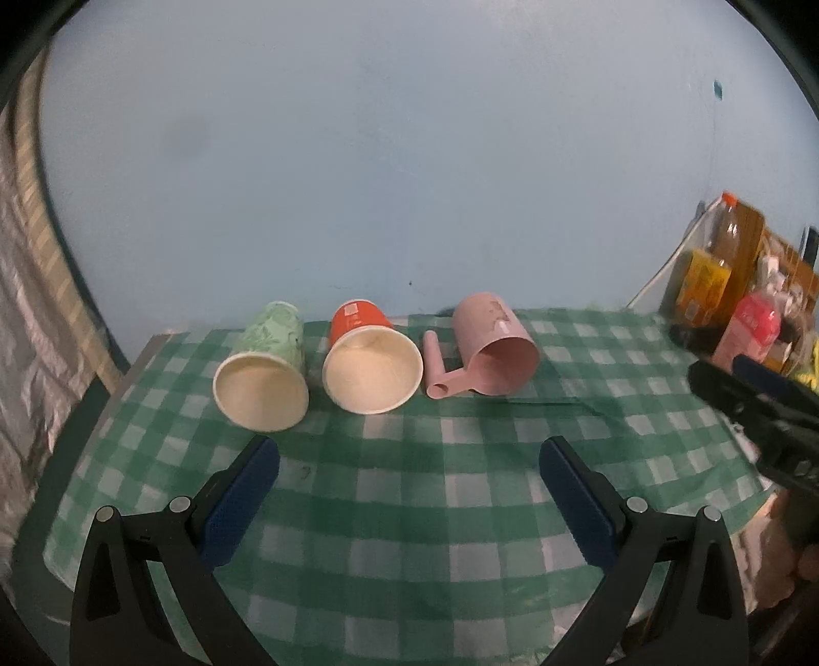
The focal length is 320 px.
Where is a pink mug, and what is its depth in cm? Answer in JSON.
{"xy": [501, 357], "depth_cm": 32.4}
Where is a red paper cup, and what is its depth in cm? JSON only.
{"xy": [373, 366], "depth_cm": 31.1}
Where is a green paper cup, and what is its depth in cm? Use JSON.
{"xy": [260, 387], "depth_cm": 27.2}
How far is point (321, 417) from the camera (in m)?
0.282
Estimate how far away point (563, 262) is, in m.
0.390
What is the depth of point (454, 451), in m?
0.257
